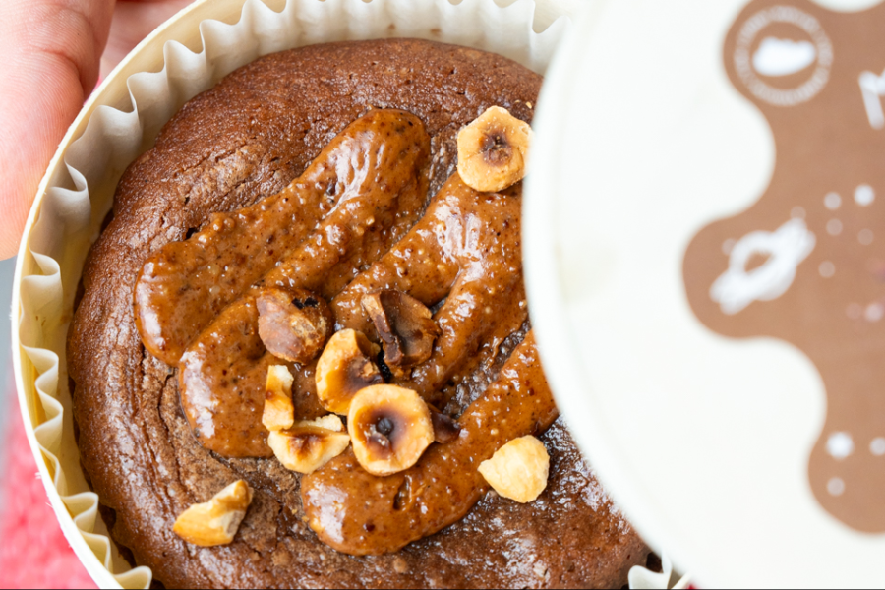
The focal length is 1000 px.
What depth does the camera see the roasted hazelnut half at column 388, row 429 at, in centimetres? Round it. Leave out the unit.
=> 16
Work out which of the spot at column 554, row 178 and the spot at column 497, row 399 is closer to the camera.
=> spot at column 554, row 178
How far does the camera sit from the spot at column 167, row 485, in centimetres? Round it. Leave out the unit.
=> 16
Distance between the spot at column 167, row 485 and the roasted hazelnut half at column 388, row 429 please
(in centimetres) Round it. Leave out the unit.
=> 4
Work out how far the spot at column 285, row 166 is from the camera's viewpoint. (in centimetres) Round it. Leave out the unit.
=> 18
